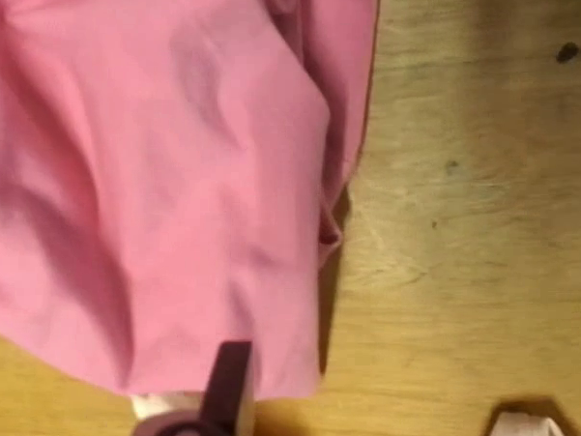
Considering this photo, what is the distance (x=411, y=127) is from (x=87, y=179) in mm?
101

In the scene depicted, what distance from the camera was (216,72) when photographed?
193 millimetres

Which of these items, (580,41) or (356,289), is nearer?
(580,41)

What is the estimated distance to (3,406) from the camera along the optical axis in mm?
323

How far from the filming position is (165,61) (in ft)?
0.631

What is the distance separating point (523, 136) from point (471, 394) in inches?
3.88

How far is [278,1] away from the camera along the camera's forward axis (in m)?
0.196

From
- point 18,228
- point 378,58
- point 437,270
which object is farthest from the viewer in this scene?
point 437,270

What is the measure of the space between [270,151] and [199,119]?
0.070 ft

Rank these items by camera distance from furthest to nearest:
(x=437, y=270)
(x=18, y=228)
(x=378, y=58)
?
(x=437, y=270) > (x=378, y=58) > (x=18, y=228)

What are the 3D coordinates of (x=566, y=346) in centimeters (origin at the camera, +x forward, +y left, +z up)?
(24.1, -9.6, -4.5)

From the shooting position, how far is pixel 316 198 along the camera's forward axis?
210mm

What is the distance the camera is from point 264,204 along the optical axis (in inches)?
8.08

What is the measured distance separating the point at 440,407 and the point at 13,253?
6.34 inches

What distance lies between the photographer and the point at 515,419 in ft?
0.809

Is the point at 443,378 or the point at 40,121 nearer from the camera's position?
the point at 40,121

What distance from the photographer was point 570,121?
214 mm

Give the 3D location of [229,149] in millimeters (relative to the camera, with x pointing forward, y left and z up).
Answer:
(202, 17, 19)

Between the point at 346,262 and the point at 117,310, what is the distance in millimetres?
83

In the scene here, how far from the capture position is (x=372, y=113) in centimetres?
22.8

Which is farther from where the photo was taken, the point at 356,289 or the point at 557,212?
the point at 356,289

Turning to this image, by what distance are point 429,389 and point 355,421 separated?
0.112 ft

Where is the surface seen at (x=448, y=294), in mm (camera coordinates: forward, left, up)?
(245, -55, -27)
